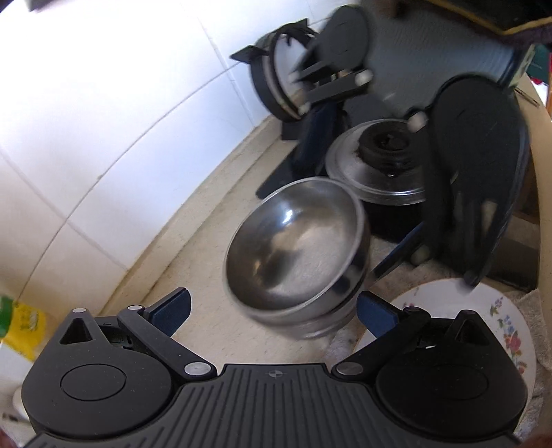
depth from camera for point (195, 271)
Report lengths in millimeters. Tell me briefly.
316 mm from the camera.
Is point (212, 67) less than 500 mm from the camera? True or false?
True.
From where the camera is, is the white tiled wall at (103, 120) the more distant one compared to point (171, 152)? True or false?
False.
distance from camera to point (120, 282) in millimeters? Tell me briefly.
Around 269 mm.
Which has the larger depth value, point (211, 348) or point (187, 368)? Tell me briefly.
Point (211, 348) sits farther back.
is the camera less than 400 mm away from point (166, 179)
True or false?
True.
